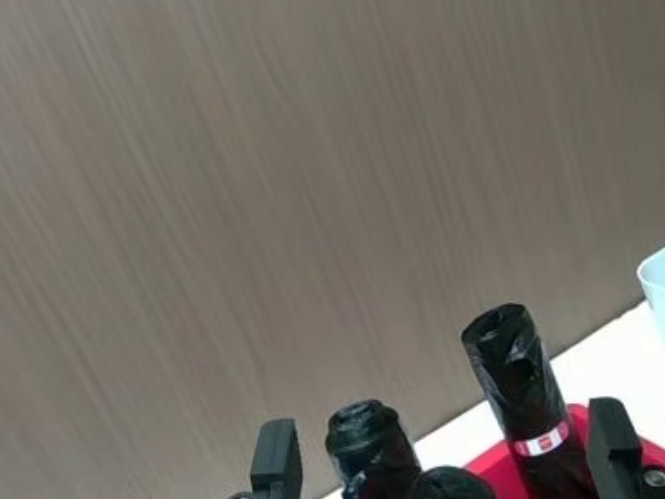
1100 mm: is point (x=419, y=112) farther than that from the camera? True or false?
false

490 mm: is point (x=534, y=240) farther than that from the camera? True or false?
true

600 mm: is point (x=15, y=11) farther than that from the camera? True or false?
false

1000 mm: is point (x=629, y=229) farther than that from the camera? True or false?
false

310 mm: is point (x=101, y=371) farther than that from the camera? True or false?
true

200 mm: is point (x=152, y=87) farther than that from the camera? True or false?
true

